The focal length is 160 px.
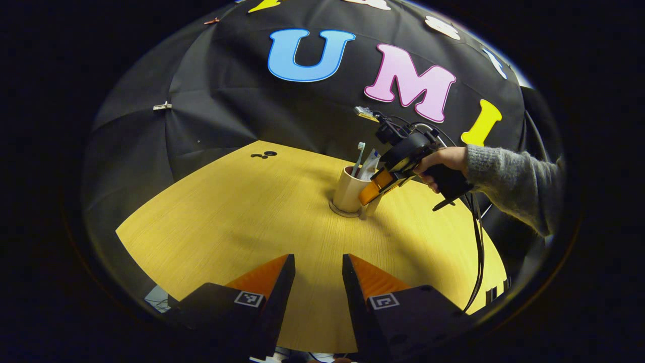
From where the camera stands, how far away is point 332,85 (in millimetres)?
488

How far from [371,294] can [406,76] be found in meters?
0.68

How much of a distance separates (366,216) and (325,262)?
0.20 m

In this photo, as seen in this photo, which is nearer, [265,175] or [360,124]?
[265,175]

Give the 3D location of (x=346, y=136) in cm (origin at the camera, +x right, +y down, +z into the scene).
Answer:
(10.3, -23.6, 65.2)

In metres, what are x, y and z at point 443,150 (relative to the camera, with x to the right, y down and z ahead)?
(0.197, -0.063, 0.203)

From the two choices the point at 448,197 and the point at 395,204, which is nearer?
the point at 448,197

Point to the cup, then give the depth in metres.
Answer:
(348, 189), 0.361 metres

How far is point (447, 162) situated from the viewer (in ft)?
0.66

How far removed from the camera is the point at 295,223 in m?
0.33

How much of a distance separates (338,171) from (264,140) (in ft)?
1.37

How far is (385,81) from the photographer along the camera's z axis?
437 millimetres

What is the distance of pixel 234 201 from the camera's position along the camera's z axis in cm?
34.1

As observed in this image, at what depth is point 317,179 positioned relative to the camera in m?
0.53

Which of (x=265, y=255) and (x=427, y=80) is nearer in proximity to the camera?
(x=265, y=255)

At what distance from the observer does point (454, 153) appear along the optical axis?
18.7 centimetres

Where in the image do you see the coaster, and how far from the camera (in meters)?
(336,209), 0.401 meters

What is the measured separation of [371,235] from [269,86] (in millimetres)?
696

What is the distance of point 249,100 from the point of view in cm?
56.2
